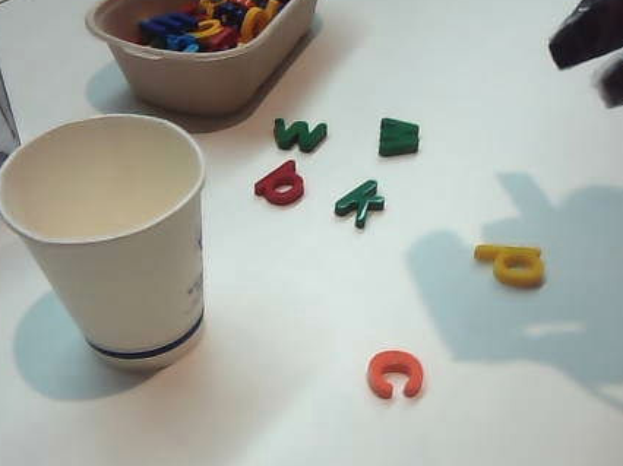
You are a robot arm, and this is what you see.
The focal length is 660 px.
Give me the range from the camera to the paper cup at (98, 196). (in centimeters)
27.8 centimeters
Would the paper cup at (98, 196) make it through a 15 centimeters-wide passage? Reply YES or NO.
YES
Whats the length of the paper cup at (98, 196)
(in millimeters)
95 millimeters
